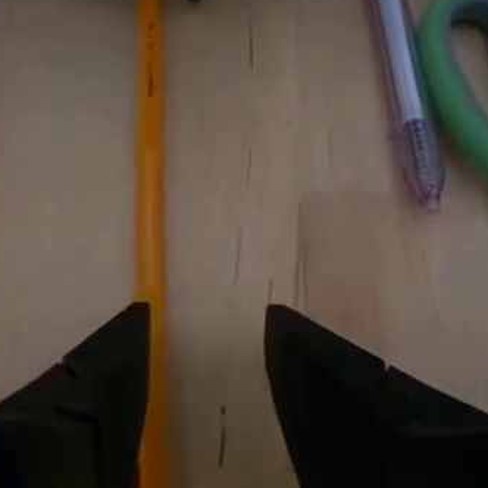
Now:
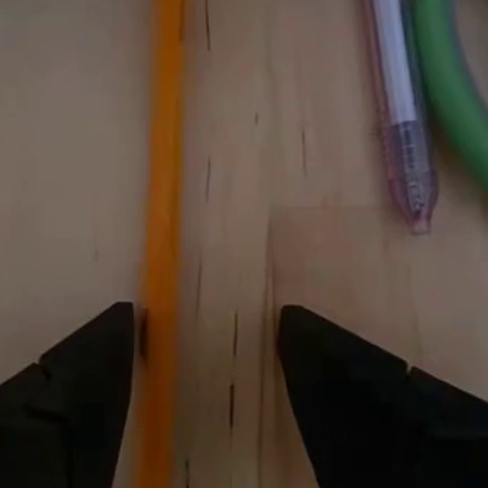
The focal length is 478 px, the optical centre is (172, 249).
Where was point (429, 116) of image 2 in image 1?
[435, 118]
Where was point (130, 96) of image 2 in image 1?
[184, 104]
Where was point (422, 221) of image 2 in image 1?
[433, 199]
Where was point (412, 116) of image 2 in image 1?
[420, 115]
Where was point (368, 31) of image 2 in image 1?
[380, 58]
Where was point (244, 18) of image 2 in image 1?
[278, 49]
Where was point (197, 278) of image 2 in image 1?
[238, 248]
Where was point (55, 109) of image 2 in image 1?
[122, 113]
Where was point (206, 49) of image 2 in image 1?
[247, 70]
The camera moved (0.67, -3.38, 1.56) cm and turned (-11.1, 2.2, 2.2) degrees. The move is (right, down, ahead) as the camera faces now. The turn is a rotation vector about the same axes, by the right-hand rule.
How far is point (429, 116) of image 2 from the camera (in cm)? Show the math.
Match in image 1: (435, 118)
Lens distortion: small
Corrected for the turn = (435, 118) rotated by (11.1, -2.2, -2.2) degrees = (424, 5)
Parallax in y = 5 - 116 = -111 px
Pixels from centre = 5 - 249 = -244 px
Depth = (focal length * move down - pixels from centre * move ahead) / parallax = (478 * (-3.38) - (-244) * 1.56) / (-111) = (-1615.64 - (-380.64)) / (-111) = -1235 / (-111) = 11.1 cm
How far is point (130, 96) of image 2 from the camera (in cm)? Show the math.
Match in image 1: (184, 104)
Lens distortion: small
Corrected for the turn = (184, 104) rotated by (11.1, -2.2, -2.2) degrees = (158, -5)
Parallax in y = -5 - 96 = -101 px
Pixels from centre = -5 - 249 = -254 px
Depth = (focal length * move down - pixels from centre * move ahead) / parallax = (478 * (-3.38) - (-254) * 1.56) / (-101) = (-1615.64 - (-396.24)) / (-101) = -1219.4 / (-101) = 12.1 cm
